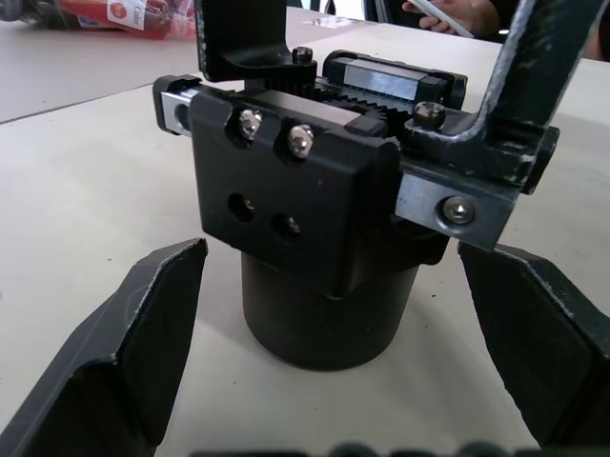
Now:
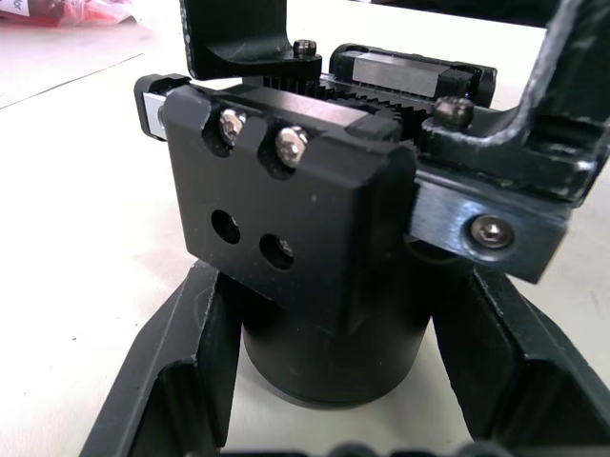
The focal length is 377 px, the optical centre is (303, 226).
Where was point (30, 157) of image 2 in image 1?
[109, 142]
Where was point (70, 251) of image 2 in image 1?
[115, 216]
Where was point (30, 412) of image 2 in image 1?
[51, 327]
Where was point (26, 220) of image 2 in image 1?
[90, 188]
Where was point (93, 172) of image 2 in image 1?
[152, 158]
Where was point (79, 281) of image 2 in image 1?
[115, 239]
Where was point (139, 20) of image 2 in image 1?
hidden
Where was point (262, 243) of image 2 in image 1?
moved
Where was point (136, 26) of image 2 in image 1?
hidden
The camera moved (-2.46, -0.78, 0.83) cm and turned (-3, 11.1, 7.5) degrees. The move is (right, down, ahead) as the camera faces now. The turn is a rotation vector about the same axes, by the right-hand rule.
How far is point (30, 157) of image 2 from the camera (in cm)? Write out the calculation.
Same point in image 1: (109, 142)
Lens distortion: small
With the camera's turn undone = (109, 142) rotated by (3, -11.1, -7.5) degrees = (-11, 143)
Parallax in x = -11 − 30 = -41 px
Pixels from centre = -11 − 303 = -314 px
Depth = (focal length × move right − pixels from centre × move ahead) ÷ parallax = (377 × (-2.46) − (-314) × 0.83) ÷ (-41) = (-927.42 − (-260.62)) ÷ (-41) = -666.8 ÷ (-41) = 16.3 cm
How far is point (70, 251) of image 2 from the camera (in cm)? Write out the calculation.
Same point in image 1: (115, 216)
Lens distortion: small
With the camera's turn undone = (115, 216) rotated by (3, -11.1, -7.5) degrees = (12, 227)
Parallax in x = 12 − 70 = -58 px
Pixels from centre = 12 − 303 = -291 px
Depth = (focal length × move right − pixels from centre × move ahead) ÷ parallax = (377 × (-2.46) − (-291) × 0.83) ÷ (-58) = (-927.42 − (-241.53)) ÷ (-58) = -685.89 ÷ (-58) = 11.8 cm
